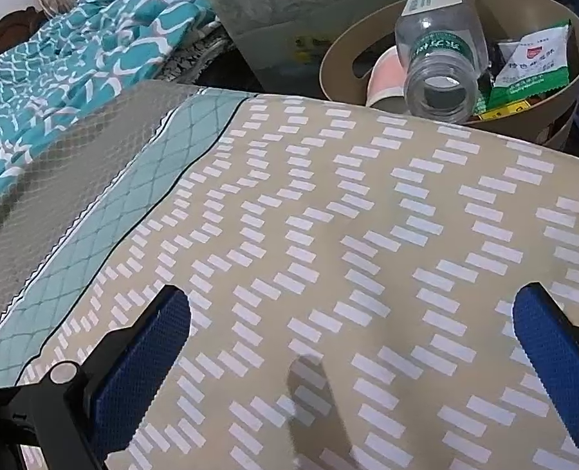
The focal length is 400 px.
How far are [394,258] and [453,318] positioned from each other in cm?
3.5

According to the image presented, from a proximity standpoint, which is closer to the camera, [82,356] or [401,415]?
[401,415]

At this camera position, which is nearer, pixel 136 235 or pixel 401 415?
pixel 401 415

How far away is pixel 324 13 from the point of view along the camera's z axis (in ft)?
1.297

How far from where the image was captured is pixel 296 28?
43.7 centimetres

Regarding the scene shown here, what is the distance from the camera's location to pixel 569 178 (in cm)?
12.6

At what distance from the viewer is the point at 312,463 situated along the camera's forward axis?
11.5cm

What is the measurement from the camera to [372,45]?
13.11 inches

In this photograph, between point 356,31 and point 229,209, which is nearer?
point 229,209

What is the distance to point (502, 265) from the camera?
0.409 feet

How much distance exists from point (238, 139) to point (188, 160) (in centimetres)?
4.1

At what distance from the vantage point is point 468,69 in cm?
17.8

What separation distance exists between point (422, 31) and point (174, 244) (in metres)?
0.199

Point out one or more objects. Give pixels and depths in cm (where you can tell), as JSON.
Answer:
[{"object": "tan round trash bin", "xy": [578, 31], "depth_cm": 20.0}, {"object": "green-and-white wrapper", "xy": [534, 62], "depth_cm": 22.0}, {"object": "pink paper cup", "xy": [385, 81], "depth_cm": 27.3}, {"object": "clear plastic bottle", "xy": [438, 59]}]

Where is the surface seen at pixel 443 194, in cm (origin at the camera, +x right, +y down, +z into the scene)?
(6.3, -1.6, 15.3)

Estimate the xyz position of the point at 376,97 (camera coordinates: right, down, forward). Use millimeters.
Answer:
(61, -99, 267)

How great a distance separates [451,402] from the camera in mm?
108

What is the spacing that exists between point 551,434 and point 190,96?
35.3 cm
